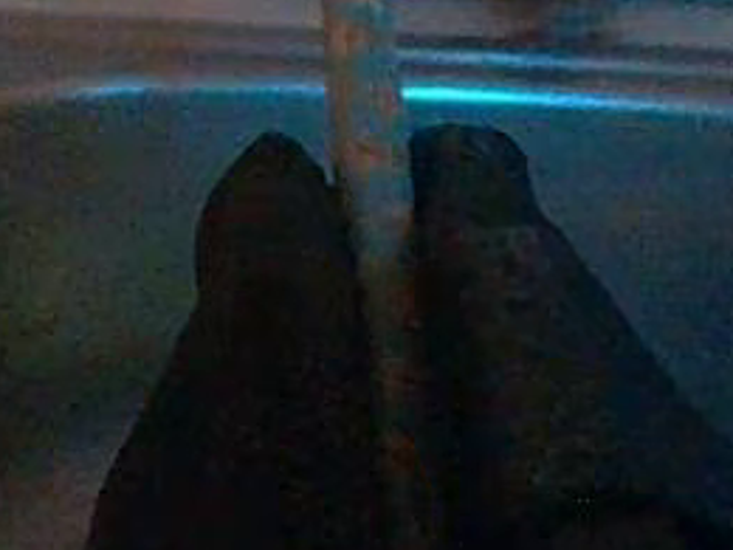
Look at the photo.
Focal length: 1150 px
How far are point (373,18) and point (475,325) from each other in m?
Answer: 0.040 m.
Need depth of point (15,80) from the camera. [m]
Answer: 0.350 m.
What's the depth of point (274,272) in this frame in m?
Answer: 0.076 m.
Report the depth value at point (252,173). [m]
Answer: 0.090 m.
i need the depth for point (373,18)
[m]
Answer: 0.103 m.
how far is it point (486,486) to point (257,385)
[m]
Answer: 0.014 m.
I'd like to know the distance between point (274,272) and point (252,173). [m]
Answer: 0.016 m.
